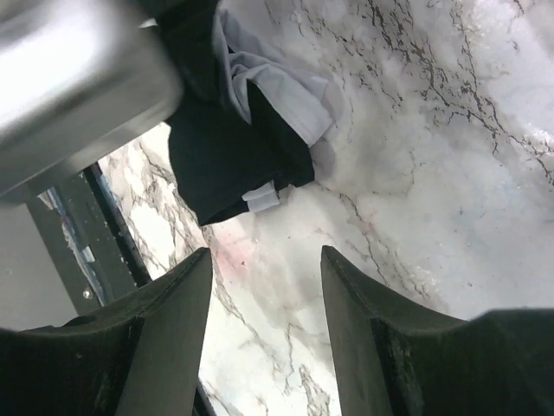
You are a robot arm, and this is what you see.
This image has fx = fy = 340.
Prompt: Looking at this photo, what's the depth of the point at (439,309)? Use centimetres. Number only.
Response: 17.8

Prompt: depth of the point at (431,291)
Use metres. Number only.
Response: 0.178

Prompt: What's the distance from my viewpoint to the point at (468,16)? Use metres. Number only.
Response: 0.143

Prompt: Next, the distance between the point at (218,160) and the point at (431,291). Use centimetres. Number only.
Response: 13.1

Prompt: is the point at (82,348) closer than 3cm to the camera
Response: No

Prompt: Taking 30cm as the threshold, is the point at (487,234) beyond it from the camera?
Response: No

